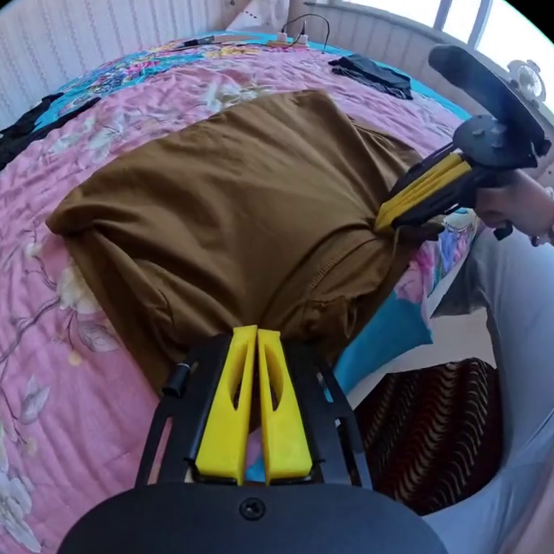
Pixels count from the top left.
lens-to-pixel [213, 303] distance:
6.6 in.
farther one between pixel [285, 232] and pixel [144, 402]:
Pixel [285, 232].
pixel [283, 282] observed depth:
7.5 in.
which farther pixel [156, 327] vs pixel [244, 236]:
Pixel [244, 236].
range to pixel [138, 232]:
7.3 in.
